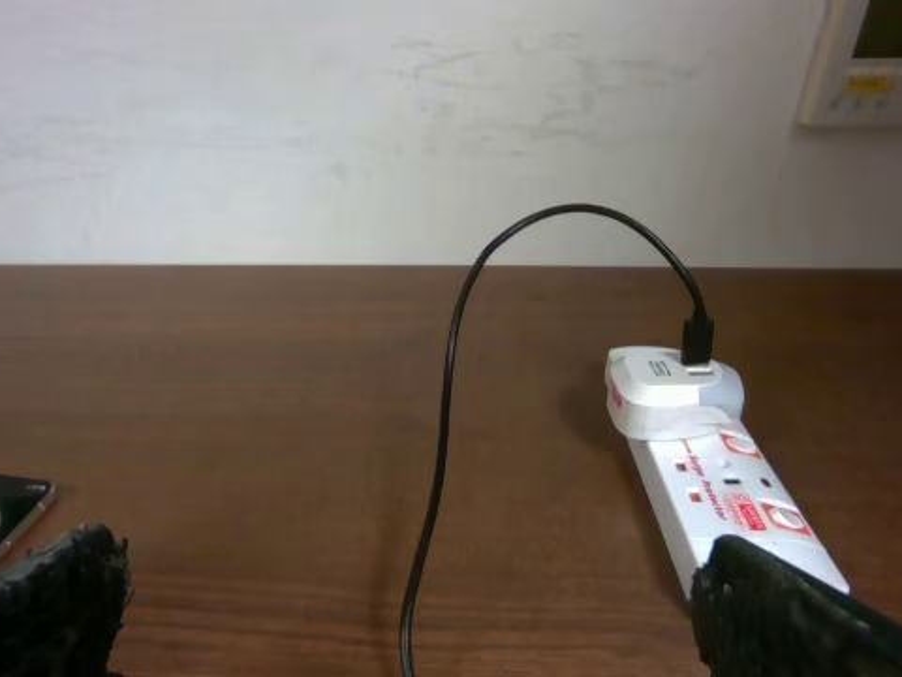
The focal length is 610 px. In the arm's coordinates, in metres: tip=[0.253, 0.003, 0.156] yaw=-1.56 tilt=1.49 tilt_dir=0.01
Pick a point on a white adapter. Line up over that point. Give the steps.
White adapter: pixel (715, 489)
Where the gripper would land: below the image
Error right in the image ~ 0.147 m
Error up in the image ~ 0.166 m
Image right, in the arm's axes = (cos(yaw), sin(yaw)) = (cos(-1.56), sin(-1.56)) = (0.011, -1.000)
Image up, in the arm's axes = (-sin(yaw), cos(yaw)) = (1.000, 0.011)
Move = error right * image right + error up * image up = 0.147 * (0.011, -1.000) + 0.166 * (1.000, 0.011) = (0.168, -0.145) m
Goal = tip + move = (0.253, 0.003) + (0.168, -0.145) = (0.421, -0.142) m
Length of the move = sqrt(0.168**2 + (-0.145)**2) = 0.222 m
Already lined up (within 0.02 m)? 0.222 >= 0.02, so no
